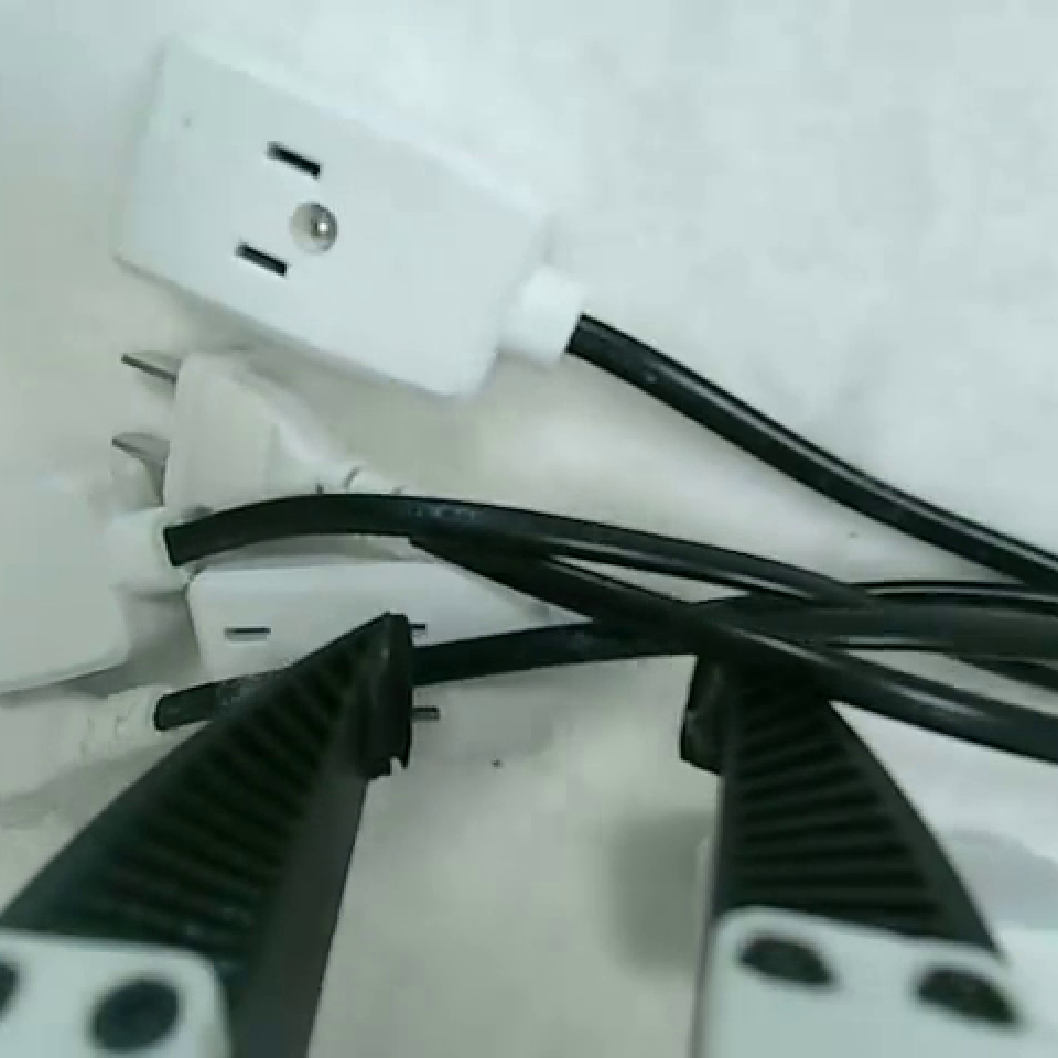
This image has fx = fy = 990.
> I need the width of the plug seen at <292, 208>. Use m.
0.028 m.
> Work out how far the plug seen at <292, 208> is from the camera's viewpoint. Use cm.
11.4 cm.
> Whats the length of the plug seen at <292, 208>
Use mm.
54 mm.
